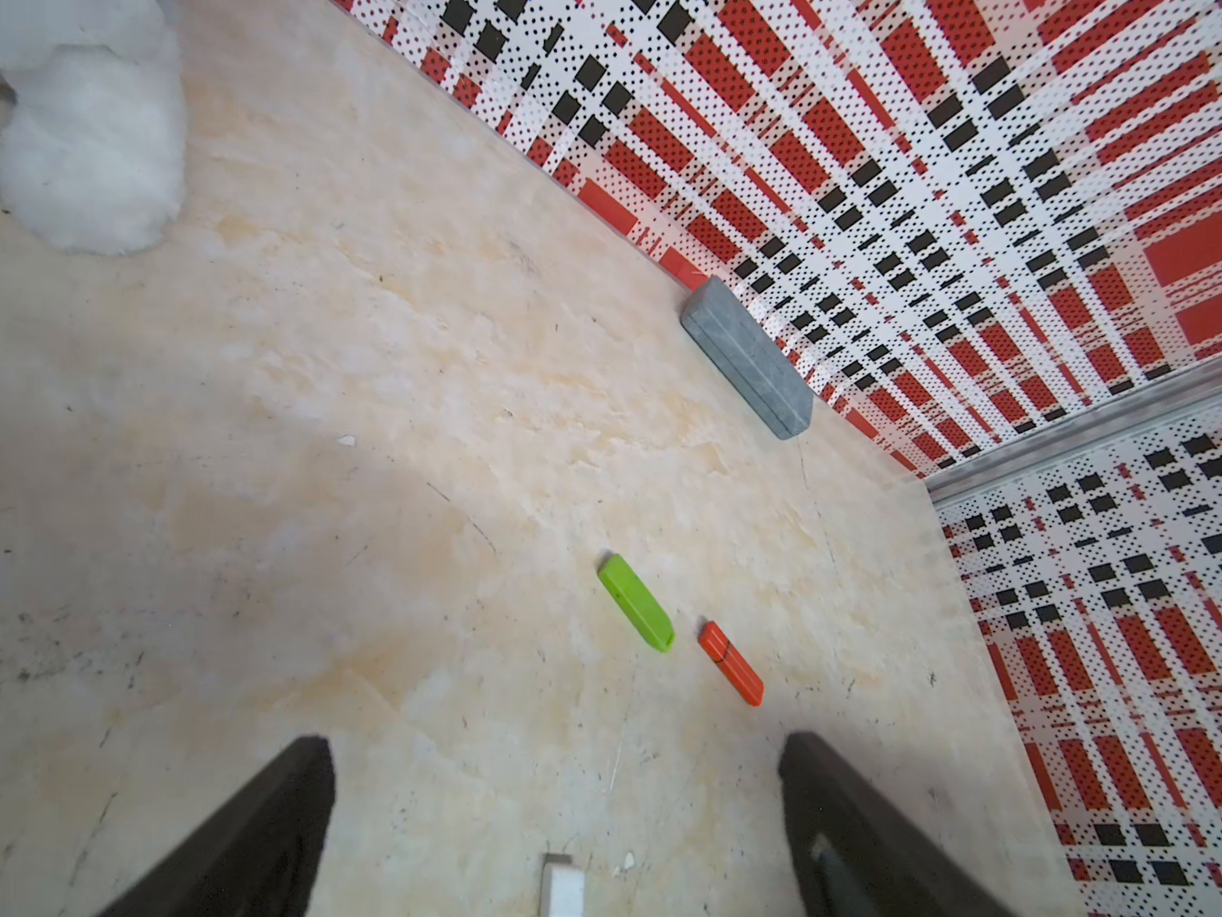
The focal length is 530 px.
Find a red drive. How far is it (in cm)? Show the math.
Location: (730, 660)
Endpoints: (701, 625), (762, 702)
Span in the image = sqrt((762 - 701)^2 + (702 - 625)^2) = 98 px
Actual span: about 6.1 cm
Depth = focal length * actual span / span in the image = 530 * 6.1 / 98 = 33.0 cm
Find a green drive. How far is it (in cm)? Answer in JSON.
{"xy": [635, 601], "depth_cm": 30.5}
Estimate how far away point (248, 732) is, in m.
0.178
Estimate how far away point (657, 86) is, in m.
0.456
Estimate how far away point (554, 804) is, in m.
0.234
